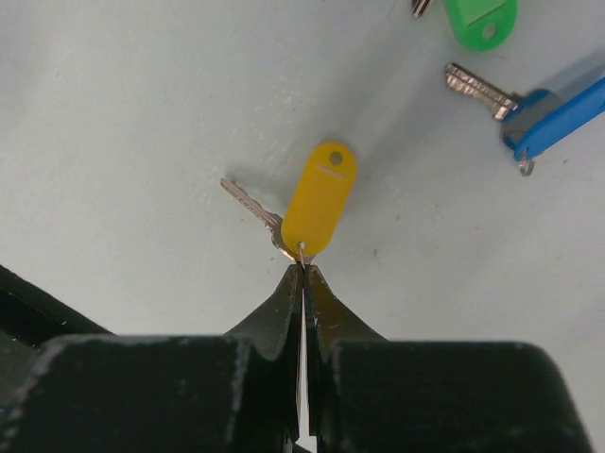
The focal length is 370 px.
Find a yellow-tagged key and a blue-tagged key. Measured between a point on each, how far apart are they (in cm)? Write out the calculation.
Yellow-tagged key: pixel (326, 181), depth ≈ 15.0 cm
Blue-tagged key: pixel (536, 120), depth ≈ 13.8 cm
Gap in the image plane ≈ 8.2 cm
Depth gap = 15.0 − 13.8 = 1.2 cm
Total distance = √(gap in the image plane² + depth gap²) = √(8.2² + 1.2²) = 8.3 cm
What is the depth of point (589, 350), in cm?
19.2
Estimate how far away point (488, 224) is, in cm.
16.7
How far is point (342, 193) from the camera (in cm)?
15.1
